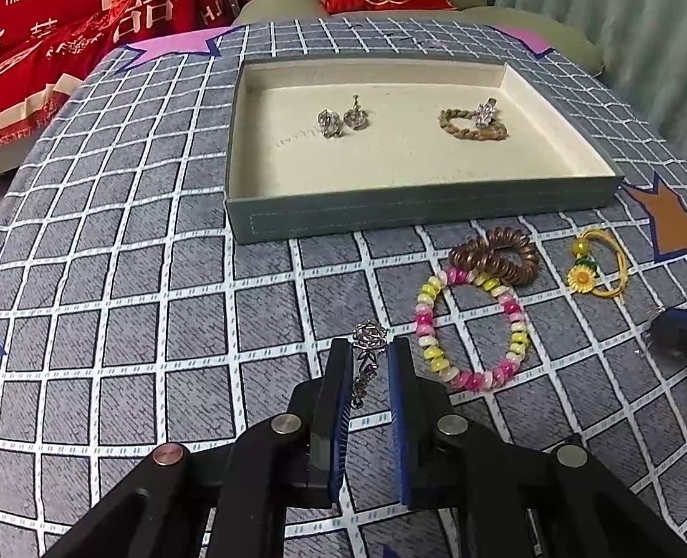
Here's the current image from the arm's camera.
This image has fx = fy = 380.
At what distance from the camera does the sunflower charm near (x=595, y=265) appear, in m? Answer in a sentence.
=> The sunflower charm near (x=595, y=265) has a depth from the camera of 0.218 m.
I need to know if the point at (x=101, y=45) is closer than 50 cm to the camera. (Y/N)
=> N
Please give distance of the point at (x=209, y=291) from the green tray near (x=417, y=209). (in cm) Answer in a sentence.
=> Between the point at (x=209, y=291) and the green tray near (x=417, y=209), the distance is 13.0 cm.
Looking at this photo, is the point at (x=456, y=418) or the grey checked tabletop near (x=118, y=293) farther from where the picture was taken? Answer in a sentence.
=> Between the point at (x=456, y=418) and the grey checked tabletop near (x=118, y=293), the one lying at greater depth is the grey checked tabletop near (x=118, y=293).
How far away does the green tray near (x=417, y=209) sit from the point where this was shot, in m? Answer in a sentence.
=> The camera sees the green tray near (x=417, y=209) at a depth of 0.224 m.
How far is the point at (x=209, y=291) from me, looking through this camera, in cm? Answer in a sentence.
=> Looking through the camera, the point at (x=209, y=291) is about 20.5 cm away.
